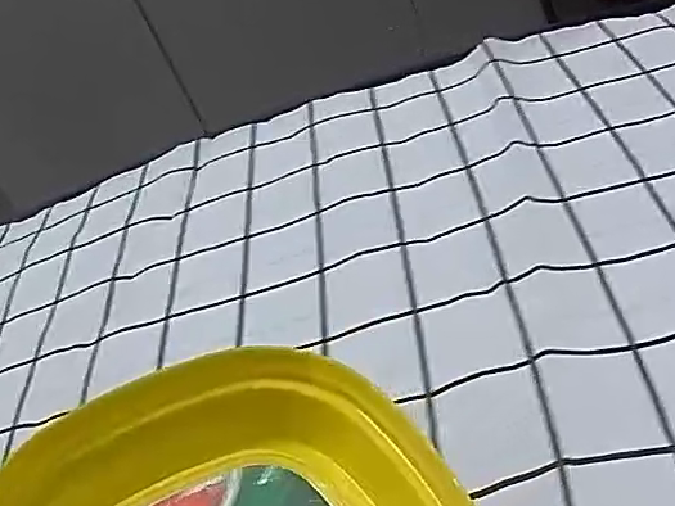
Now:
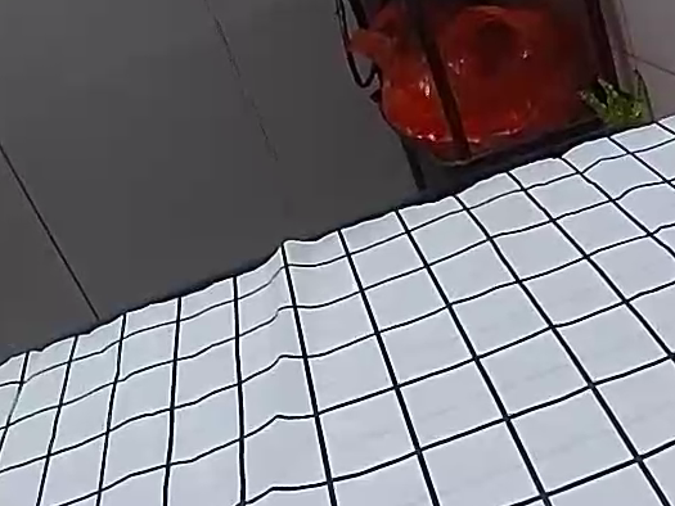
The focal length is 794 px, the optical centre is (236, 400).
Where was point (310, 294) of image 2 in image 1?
[526, 89]
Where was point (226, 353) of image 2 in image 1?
[439, 140]
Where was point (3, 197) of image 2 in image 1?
[114, 11]
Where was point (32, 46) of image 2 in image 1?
out of view
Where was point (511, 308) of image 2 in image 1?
out of view
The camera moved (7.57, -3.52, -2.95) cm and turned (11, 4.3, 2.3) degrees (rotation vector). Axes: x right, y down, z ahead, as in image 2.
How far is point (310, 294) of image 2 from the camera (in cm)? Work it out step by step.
In image 1: (526, 89)
Lens distortion: too large to triangulate
Depth by eye ≈ 44.9 cm
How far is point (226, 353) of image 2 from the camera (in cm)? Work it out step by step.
In image 1: (439, 140)
Lens distortion: too large to triangulate
Depth by eye ≈ 43.7 cm
